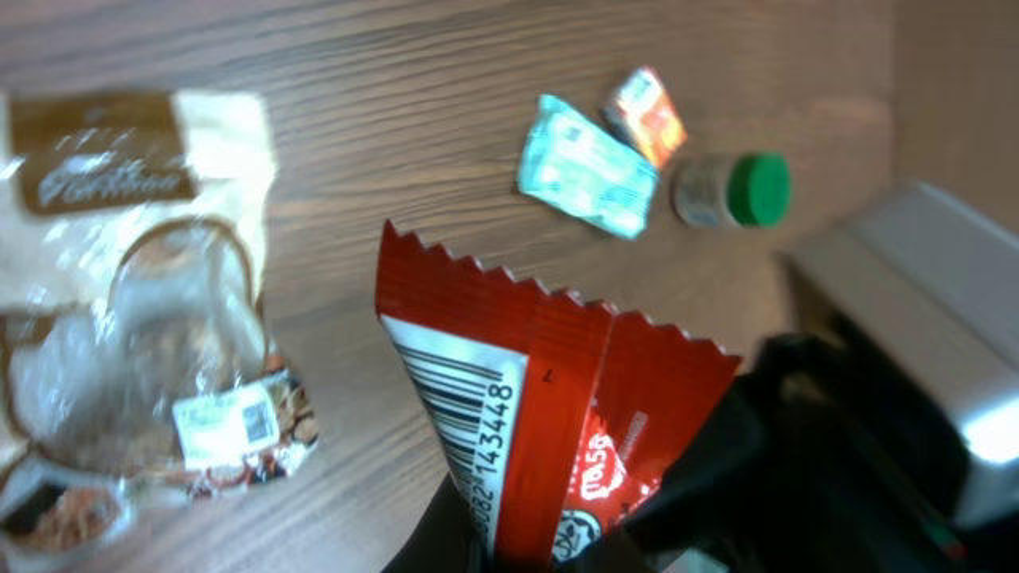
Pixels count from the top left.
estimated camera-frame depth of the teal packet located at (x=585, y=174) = 416mm.
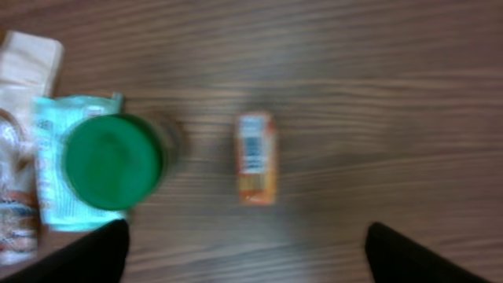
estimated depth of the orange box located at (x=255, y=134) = 193mm.
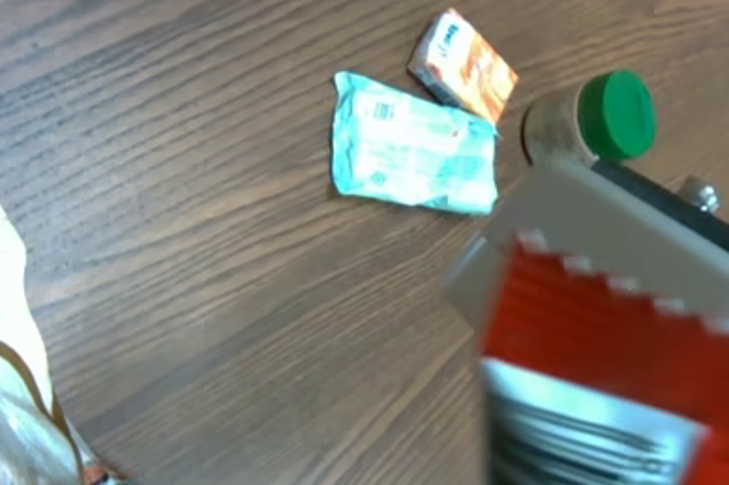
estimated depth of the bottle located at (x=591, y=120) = 448mm.
